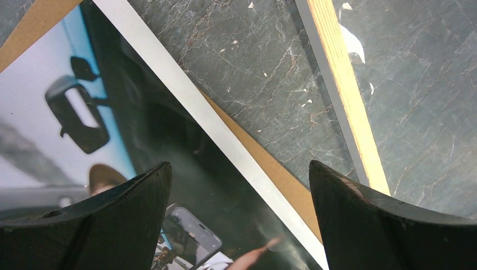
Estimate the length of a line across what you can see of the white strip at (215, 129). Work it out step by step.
Actual size ≈ 1.6 cm
Endpoints: (208, 136), (224, 123)
Apparent size = √((224 - 208)² + (136 - 123)²) = 21 px
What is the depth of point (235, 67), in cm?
18.0
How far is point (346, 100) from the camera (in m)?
0.195
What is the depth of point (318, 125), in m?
0.206
